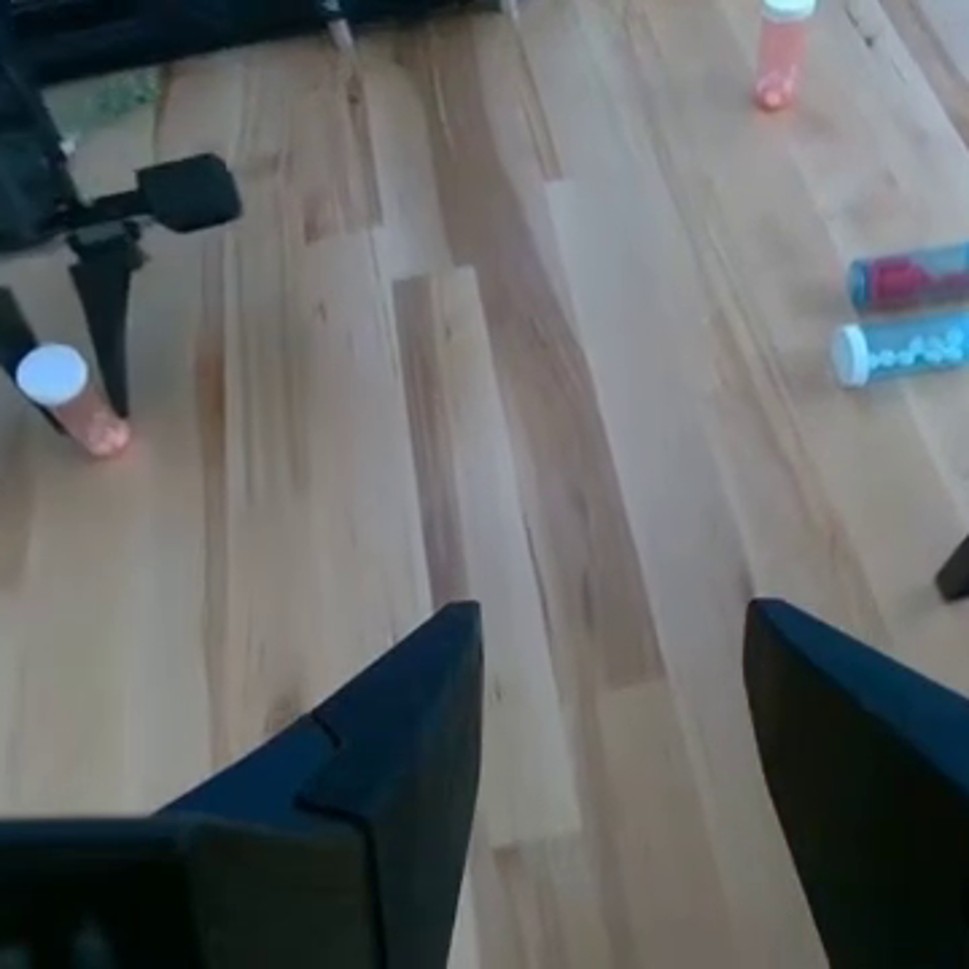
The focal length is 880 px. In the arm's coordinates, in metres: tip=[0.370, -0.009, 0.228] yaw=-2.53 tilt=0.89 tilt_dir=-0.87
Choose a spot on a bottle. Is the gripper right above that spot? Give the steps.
Bottle: pixel (71, 399)
Where the gripper would land: (650, 869)
Offset right in the image: about -0.233 m
Offset up in the image: about 0.177 m
Image right, in the arm's axes = (cos(yaw), sin(yaw)) = (cos(-2.53), sin(-2.53)) = (-0.819, -0.574)
Image up, in the arm's axes = (-sin(yaw), cos(yaw)) = (0.574, -0.819)
Move = offset right * image right + offset up * image up = -0.233 * (-0.819, -0.574) + 0.177 * (0.574, -0.819) = (0.292, -0.011) m
New position = tip + move = (0.370, -0.009) + (0.292, -0.011) = (0.662, -0.020) m
Distance to move = sqrt(0.292^2 + (-0.011)^2) = 0.292 m
Lined up (within 0.02 m)? 0.292 >= 0.02, so no
